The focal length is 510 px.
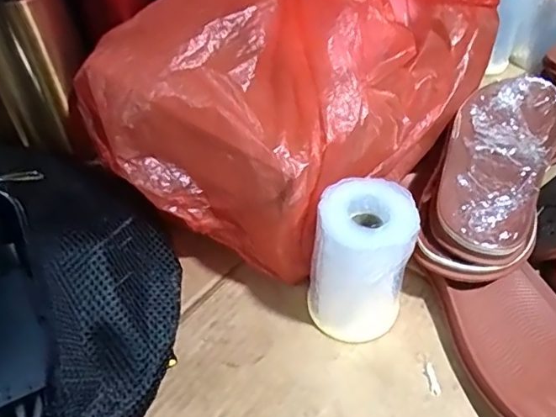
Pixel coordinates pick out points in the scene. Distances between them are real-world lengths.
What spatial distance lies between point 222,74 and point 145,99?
5.2 centimetres

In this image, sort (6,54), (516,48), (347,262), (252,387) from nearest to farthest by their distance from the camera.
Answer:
(347,262), (252,387), (6,54), (516,48)

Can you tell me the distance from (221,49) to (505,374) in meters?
0.29

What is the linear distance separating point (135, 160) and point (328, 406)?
212 mm

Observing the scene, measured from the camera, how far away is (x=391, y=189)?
33.0 cm

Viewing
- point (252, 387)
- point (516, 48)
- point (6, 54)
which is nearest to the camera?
point (252, 387)

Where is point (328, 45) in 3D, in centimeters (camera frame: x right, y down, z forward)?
(3.4, -10.7, 34.1)

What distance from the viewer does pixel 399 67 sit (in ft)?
1.24

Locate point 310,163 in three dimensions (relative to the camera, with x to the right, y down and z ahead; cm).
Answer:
(2.2, -2.8, 32.4)

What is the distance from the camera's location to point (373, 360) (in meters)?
0.36

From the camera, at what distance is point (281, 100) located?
34.2 cm

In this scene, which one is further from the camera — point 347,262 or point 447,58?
point 447,58

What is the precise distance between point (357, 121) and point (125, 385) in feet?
0.72

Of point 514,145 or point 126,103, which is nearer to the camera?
point 126,103

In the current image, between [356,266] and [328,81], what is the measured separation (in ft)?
0.41

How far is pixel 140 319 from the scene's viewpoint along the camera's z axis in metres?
0.34

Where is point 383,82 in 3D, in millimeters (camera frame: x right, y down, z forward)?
(79, -93, 378)

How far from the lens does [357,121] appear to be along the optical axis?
13.25 inches

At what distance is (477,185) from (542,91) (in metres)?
0.17

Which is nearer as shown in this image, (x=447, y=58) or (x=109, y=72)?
(x=109, y=72)

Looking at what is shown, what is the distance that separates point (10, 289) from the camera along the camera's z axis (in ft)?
1.05

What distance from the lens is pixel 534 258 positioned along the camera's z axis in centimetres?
40.0

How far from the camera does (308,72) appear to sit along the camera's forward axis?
350mm
